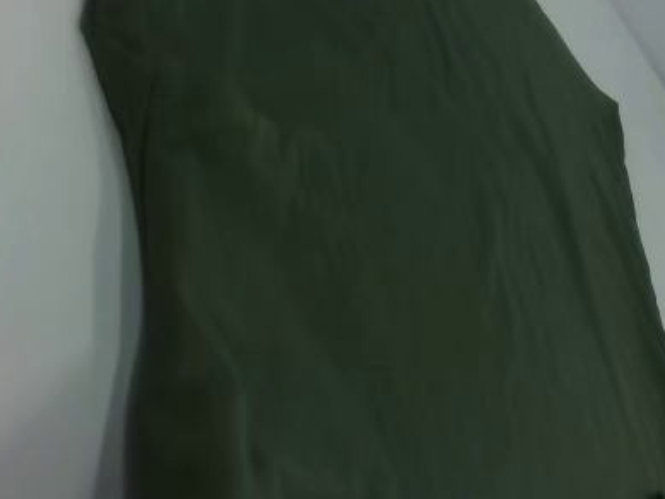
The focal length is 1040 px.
Seen from the camera, which is farther off, the surface at <113, 469> or the surface at <423, 65>?
The surface at <423, 65>.
Seen from the camera, which is farther off, the surface at <243, 89> or the surface at <633, 5>?
The surface at <633, 5>.
Seen from the camera, which is farther off, the surface at <368, 77> or the surface at <617, 204>?
The surface at <617, 204>.
Is the surface at <568, 354> less than 86cm from the camera?
Yes.
